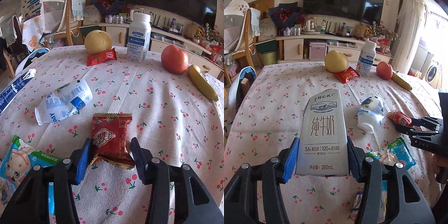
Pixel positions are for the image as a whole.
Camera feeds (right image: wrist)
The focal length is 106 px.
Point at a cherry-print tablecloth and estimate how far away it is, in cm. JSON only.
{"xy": [282, 96], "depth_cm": 24.2}
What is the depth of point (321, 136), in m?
0.111
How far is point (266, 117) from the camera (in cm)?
19.7
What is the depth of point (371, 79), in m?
0.344
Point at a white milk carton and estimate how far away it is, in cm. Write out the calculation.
Pixel: (322, 131)
Edges: (301, 133), (346, 132)
Apparent span = √((346 - 301)² + (133 - 132)²) = 45 px
Physical span ≈ 5.1 cm
Depth = focal length · physical span / apparent span = 106 · 5.1 / 45 = 12.0 cm
